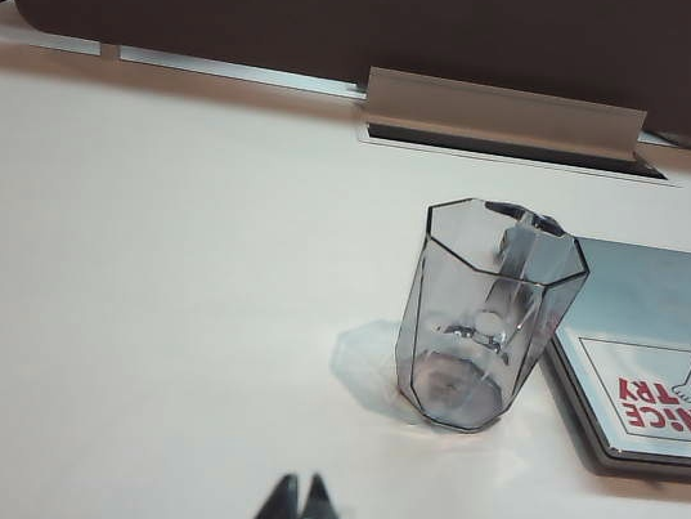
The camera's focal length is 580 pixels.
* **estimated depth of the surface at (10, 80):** 24.3 in
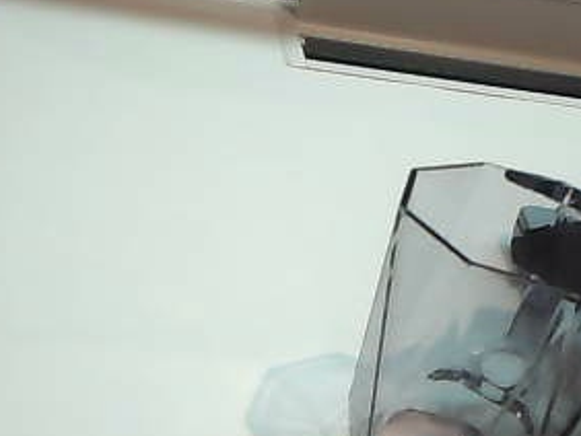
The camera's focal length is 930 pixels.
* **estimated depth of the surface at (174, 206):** 18.1 in
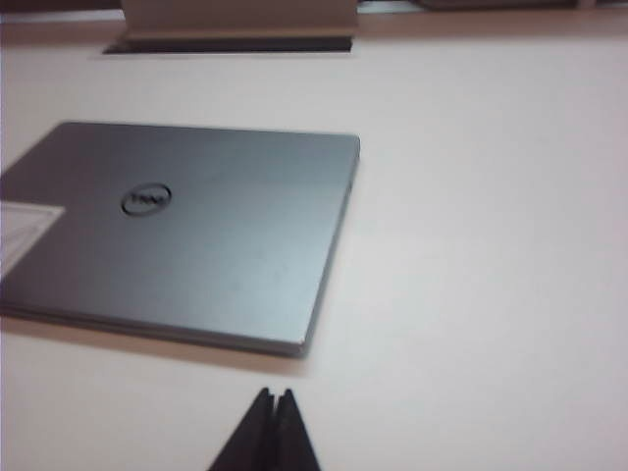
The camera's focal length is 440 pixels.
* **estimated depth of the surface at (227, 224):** 13.4 in
